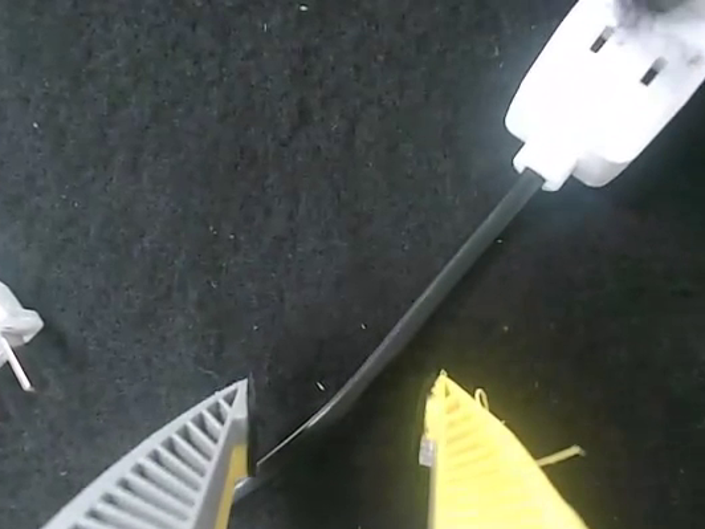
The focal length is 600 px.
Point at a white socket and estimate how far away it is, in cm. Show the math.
Pixel: (608, 86)
Endpoints: (560, 25), (672, 116)
Apparent size = √((672 - 560)² + (116 - 25)²) = 144 px
True size ≈ 3.1 cm
Distance from the camera = focal length × true size / apparent size = 600 × 3.1 / 144 = 12.9 cm
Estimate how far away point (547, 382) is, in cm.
13.1
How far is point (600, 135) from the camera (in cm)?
12.4
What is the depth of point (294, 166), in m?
0.15
